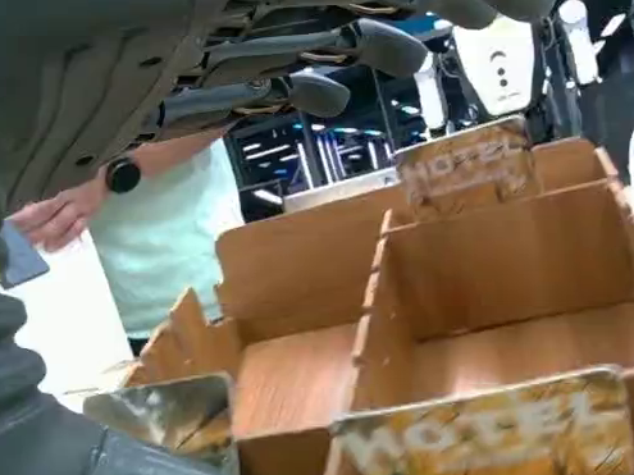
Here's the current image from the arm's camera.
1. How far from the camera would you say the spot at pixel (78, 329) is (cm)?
71.9
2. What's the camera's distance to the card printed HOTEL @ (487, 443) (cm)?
9.9
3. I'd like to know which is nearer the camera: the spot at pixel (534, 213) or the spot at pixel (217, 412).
spot at pixel (217, 412)
